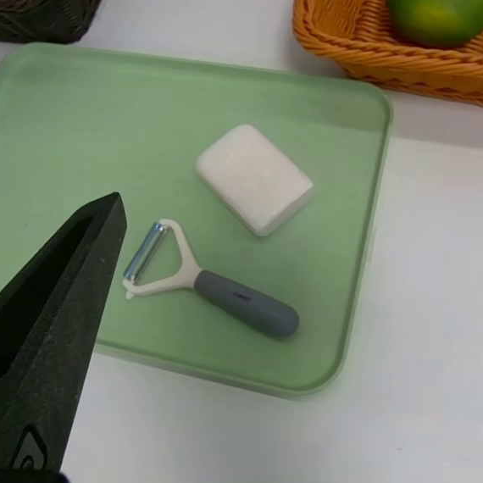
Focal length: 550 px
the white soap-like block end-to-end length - 89mm.
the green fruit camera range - 425mm.
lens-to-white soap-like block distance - 439mm.
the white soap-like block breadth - 60mm.
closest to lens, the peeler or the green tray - The peeler.
